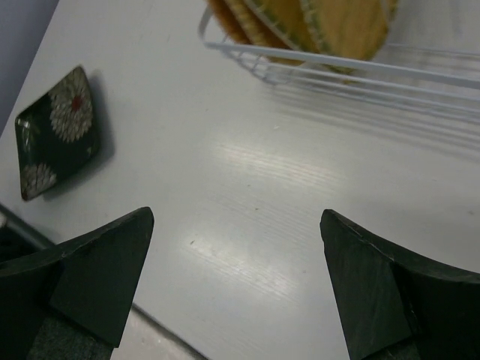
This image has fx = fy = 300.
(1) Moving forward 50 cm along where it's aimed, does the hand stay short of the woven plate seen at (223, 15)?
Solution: no
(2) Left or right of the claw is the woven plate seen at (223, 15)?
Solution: left
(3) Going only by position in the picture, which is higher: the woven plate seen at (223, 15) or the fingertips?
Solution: The woven plate seen at (223, 15) is higher in the picture.
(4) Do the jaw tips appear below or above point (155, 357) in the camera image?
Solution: The jaw tips appear above point (155, 357) in the camera image.
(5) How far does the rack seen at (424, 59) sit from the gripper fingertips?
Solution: 277 mm from the fingertips.
